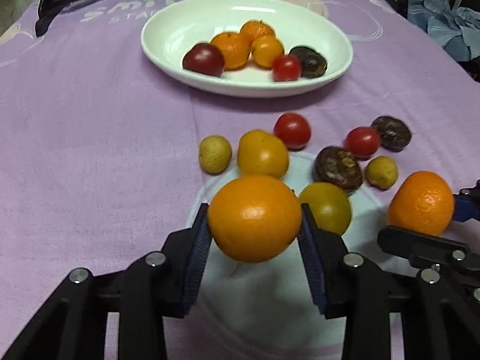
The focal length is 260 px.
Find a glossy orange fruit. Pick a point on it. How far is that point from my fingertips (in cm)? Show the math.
Where the fingertips would meet: pixel (252, 211), depth ~ 13.1 cm
Glossy orange fruit: pixel (254, 214), depth ~ 9.4 cm
Ahead = object depth - fingertip depth = 9.4 - 13.1 = -3.7 cm
Right of the fingertips ~ 0.1 cm
Down from the fingertips ~ -0.9 cm
Total distance = sqrt(ahead**2 + right**2 + down**2) = sqrt((-3.7)**2 + 0.1**2 + (-0.9)**2) = 3.8 cm
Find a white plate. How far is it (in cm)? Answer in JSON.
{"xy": [189, 22], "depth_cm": 33.7}
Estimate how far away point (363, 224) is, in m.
0.18
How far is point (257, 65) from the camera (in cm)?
28.4
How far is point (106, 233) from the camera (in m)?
0.15
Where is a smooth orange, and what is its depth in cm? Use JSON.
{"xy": [235, 47], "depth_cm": 25.5}
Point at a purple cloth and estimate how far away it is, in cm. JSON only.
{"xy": [61, 157], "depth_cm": 18.3}
